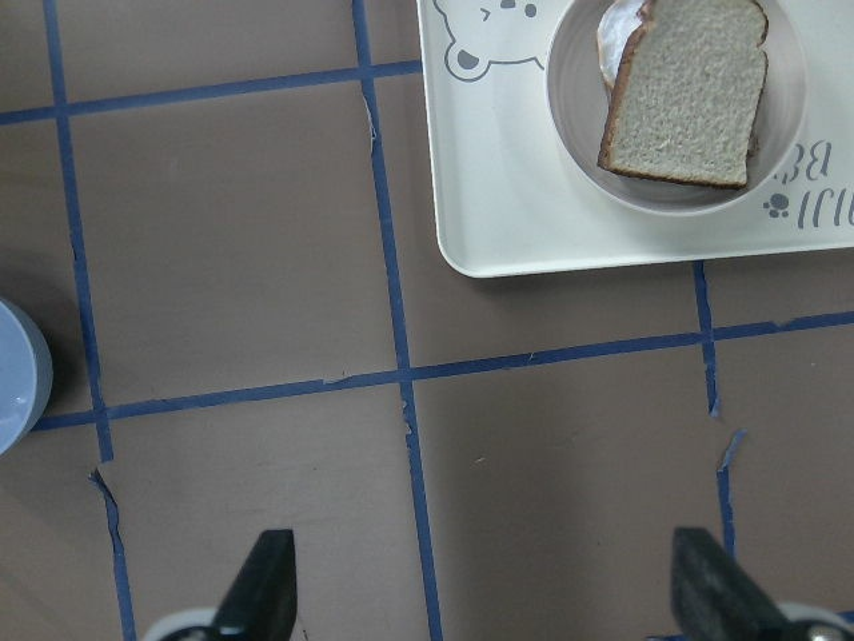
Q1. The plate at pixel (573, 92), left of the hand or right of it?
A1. right

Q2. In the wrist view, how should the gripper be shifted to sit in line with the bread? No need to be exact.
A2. 7 inches right, 8 inches up

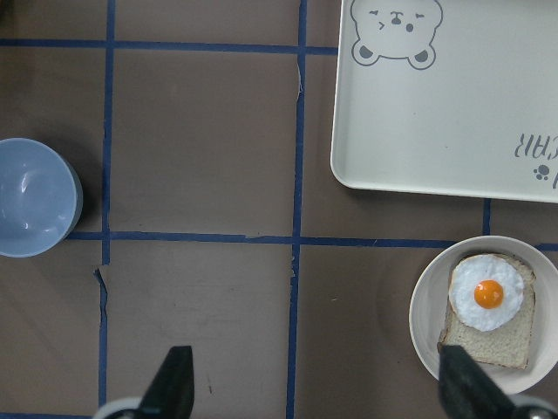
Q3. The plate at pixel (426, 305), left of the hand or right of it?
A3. right

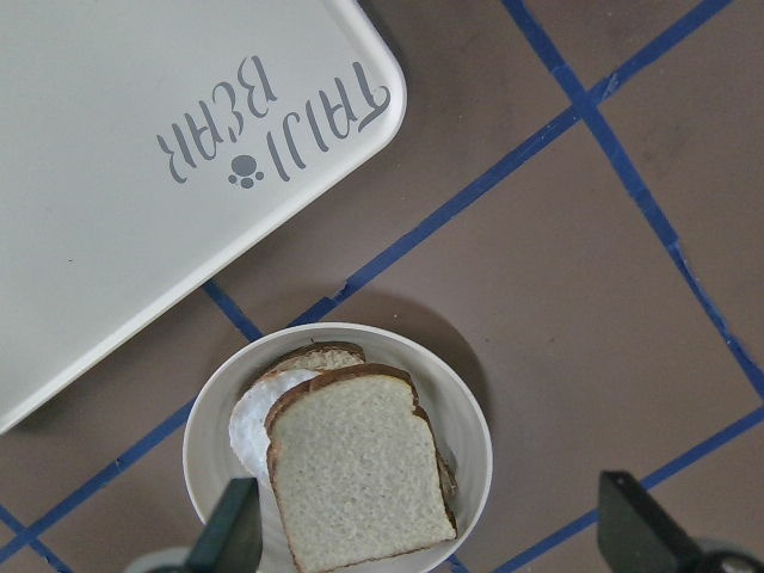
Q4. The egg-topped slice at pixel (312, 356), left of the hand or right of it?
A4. left

